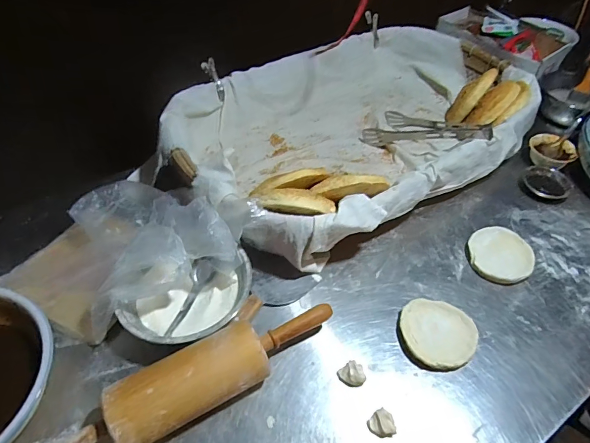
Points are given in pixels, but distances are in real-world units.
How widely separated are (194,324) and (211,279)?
0.284 feet

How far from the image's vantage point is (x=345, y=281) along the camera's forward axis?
64.9 cm

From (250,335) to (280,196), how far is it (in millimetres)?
194

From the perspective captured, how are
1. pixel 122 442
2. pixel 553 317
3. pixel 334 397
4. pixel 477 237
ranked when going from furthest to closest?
pixel 477 237
pixel 553 317
pixel 334 397
pixel 122 442

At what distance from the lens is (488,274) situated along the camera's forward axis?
0.632m

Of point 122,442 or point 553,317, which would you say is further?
point 553,317

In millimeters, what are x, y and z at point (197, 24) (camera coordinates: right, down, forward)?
(-193, -393, 796)

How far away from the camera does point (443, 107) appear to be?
3.089 ft

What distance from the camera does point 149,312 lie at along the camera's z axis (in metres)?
0.585

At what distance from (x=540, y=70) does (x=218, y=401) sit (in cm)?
96.1

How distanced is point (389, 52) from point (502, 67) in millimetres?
271

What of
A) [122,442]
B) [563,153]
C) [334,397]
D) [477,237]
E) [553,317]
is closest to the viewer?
[122,442]

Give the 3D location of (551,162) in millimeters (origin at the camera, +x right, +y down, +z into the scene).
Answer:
(520, -119, 781)

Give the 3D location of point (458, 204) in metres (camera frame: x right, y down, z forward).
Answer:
(0.314, -0.032, 0.748)

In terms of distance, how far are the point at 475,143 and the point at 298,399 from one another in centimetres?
52.7

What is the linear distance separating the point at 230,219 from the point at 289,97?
45.0cm

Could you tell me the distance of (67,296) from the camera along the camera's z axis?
597 mm

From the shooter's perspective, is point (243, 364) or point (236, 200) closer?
point (243, 364)

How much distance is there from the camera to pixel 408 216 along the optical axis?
730 millimetres

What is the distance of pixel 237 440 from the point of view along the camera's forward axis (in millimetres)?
494

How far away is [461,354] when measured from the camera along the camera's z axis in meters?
0.545

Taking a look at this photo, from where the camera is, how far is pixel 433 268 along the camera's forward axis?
0.653 metres

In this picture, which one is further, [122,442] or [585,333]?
[585,333]
